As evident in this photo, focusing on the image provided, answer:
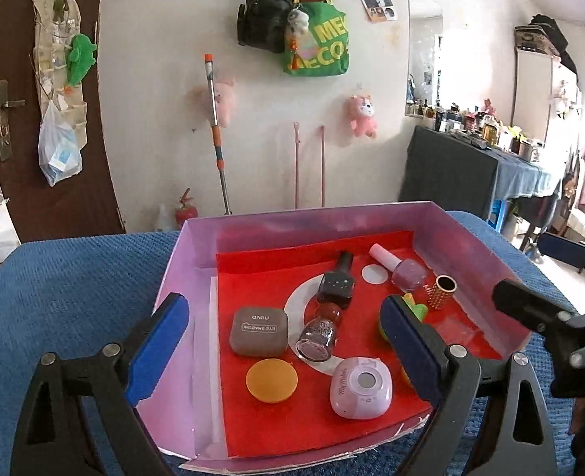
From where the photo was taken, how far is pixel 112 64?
81.8 centimetres

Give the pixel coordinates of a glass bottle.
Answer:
[318, 336]

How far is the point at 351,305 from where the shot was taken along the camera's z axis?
253 millimetres

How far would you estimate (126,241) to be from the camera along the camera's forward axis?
329mm

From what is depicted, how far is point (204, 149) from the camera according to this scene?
1.21 m

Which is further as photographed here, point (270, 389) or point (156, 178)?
point (156, 178)

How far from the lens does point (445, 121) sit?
50.13 inches

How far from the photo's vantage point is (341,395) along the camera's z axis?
5.89 inches

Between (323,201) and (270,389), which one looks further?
(323,201)

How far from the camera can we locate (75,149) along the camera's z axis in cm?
63.1

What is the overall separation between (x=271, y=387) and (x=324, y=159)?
1330mm

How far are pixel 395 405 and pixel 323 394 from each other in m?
0.06

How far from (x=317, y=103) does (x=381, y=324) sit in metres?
1.32

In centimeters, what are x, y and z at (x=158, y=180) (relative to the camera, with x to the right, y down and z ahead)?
(-74.0, -31.3, 124.1)

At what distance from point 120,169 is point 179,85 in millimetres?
569

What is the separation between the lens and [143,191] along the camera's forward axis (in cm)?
124.9

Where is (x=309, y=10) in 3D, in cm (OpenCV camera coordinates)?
(8.8, -98.6, 77.6)

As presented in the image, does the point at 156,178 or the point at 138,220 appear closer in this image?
the point at 156,178
